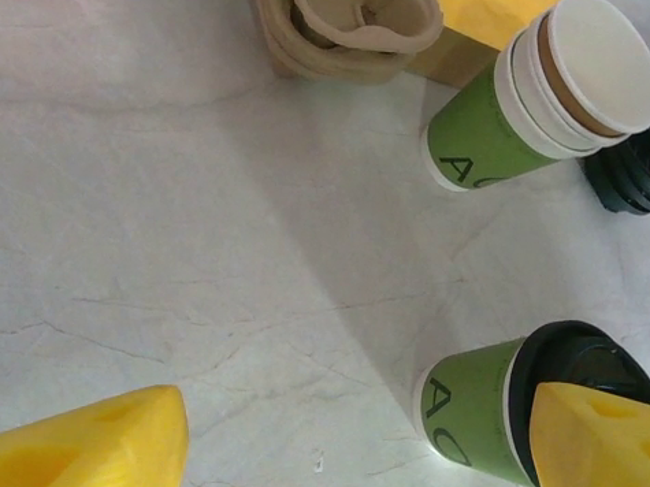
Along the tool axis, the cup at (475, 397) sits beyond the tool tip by 14.0 cm.
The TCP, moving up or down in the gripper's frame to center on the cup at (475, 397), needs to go 13.7 cm down.
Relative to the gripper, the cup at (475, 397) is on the right.
